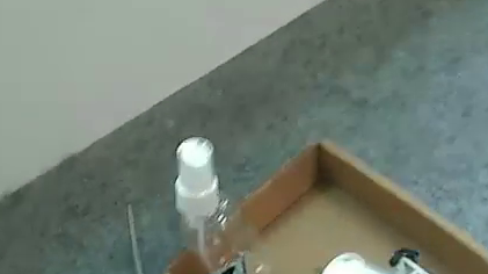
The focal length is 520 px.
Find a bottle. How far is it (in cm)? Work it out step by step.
Location: (217, 231)
Edge pixels: (185, 236), (236, 210)
Span in the image = √((236 − 185)² + (236 − 210)²) = 57 px
True span ≈ 3.4 cm
Depth = focal length × true span / span in the image = 520 × 3.4 / 57 = 31.0 cm
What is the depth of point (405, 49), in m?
0.470
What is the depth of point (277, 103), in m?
0.469
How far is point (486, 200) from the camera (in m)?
0.371
